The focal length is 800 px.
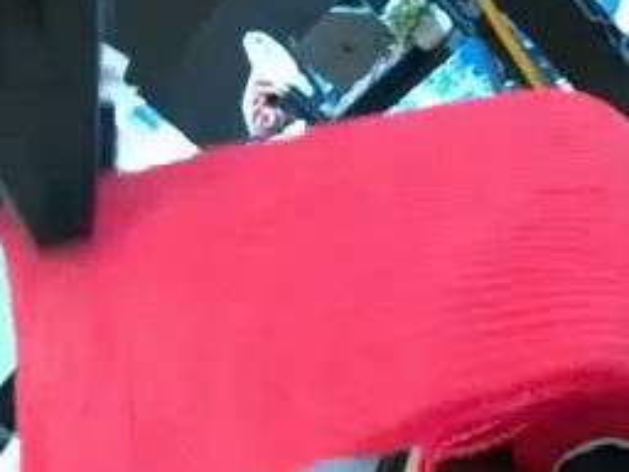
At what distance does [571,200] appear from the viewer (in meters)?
0.119

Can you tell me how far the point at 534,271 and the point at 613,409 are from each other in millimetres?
25

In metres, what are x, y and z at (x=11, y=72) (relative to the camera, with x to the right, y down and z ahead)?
(-0.063, -0.034, 0.185)

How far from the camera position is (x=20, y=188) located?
0.583 feet

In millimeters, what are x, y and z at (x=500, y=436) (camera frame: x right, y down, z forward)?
(22, 24, 90)

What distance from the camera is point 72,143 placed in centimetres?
18.2

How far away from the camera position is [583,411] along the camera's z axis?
0.088m

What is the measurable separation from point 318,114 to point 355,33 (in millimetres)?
246

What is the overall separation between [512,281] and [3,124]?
0.121m

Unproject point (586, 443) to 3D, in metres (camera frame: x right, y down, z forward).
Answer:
(0.032, 0.024, 0.088)

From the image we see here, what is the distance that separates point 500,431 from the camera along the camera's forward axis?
9.0 centimetres

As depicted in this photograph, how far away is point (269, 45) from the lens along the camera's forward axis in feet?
11.273

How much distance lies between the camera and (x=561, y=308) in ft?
0.322

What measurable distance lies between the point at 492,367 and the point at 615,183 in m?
0.045

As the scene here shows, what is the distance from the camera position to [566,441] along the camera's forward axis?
0.289ft

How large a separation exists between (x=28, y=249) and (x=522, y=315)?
4.66 inches

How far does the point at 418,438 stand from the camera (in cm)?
9.6
